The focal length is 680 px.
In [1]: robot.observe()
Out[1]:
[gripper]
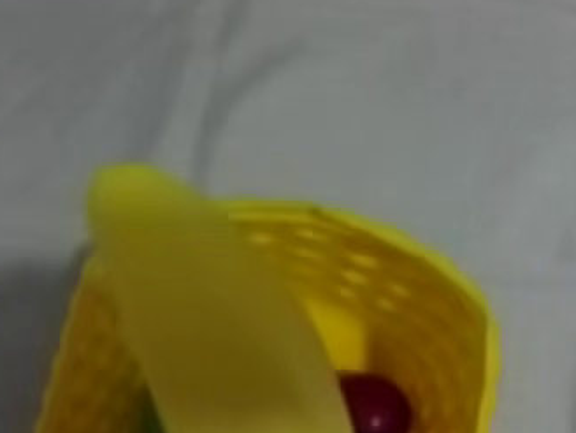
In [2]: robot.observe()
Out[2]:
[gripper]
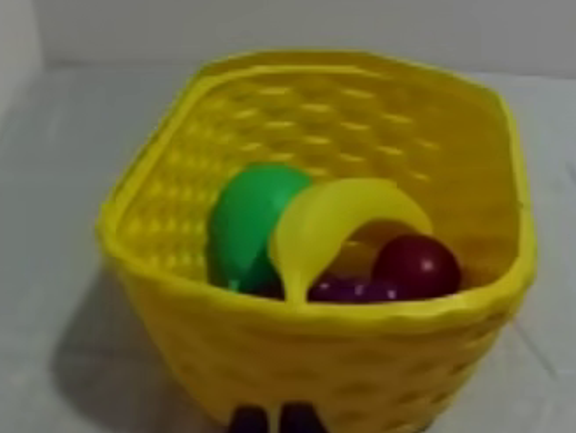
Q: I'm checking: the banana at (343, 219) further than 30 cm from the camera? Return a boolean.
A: true
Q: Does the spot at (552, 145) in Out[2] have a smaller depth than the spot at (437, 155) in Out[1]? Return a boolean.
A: false
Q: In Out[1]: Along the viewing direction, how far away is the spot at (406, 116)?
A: 45.9 cm
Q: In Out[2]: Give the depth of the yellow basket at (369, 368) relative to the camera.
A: 26.5 cm
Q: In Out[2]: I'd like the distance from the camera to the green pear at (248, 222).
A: 38.6 cm
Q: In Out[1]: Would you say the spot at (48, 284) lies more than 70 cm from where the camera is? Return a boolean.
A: false
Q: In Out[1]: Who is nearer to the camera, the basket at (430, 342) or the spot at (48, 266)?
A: the basket at (430, 342)
